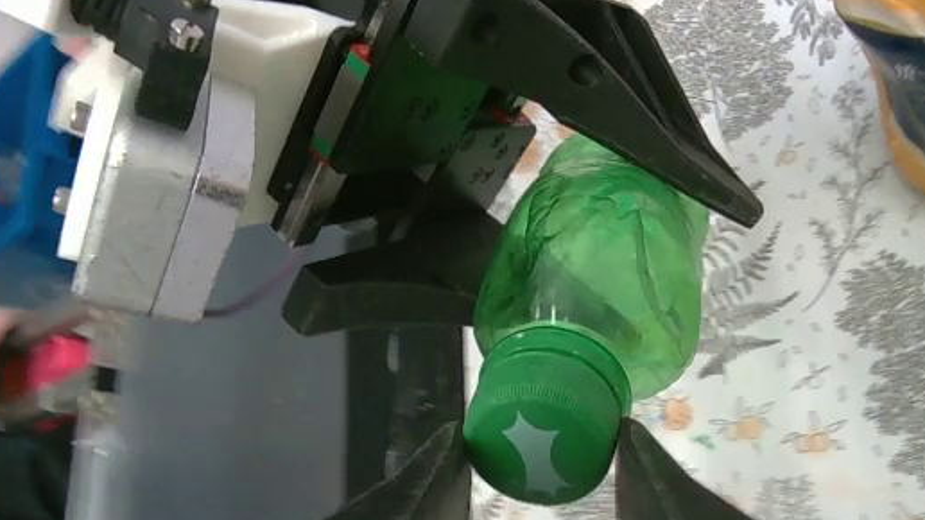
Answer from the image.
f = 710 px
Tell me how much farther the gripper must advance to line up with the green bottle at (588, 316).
Roughly 3.0 cm ahead of the tips.
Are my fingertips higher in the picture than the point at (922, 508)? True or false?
True.
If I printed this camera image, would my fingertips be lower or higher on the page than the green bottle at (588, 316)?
In the camera image, the fingertips appear lower than the green bottle at (588, 316).
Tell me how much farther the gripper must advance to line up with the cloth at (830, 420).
Roughly 12.2 cm ahead of the tips.
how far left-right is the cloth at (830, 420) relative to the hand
I'd say 14.4 cm to the right.
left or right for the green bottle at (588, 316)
The answer is right.
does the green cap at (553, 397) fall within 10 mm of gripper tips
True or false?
False.
